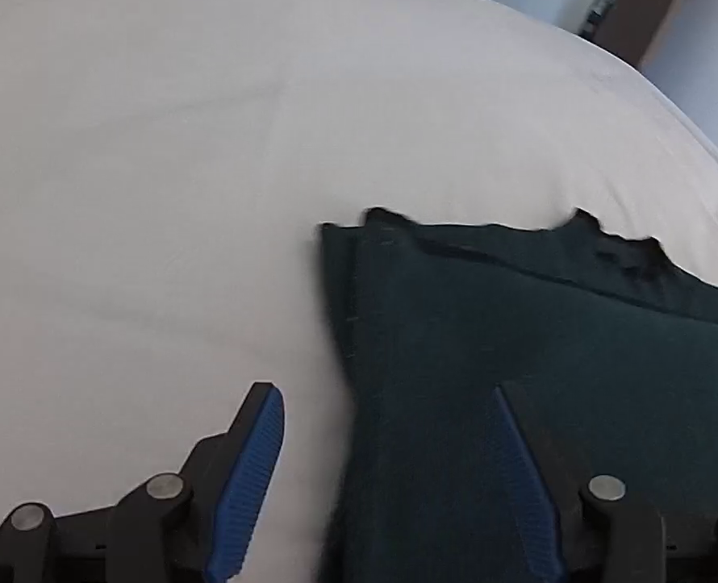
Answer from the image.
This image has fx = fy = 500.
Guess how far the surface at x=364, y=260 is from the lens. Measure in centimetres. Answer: It's roughly 23.3 cm from the lens.
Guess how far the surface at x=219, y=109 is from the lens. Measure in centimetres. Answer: It's roughly 32.0 cm from the lens.
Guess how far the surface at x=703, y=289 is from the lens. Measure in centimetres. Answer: It's roughly 32.6 cm from the lens.
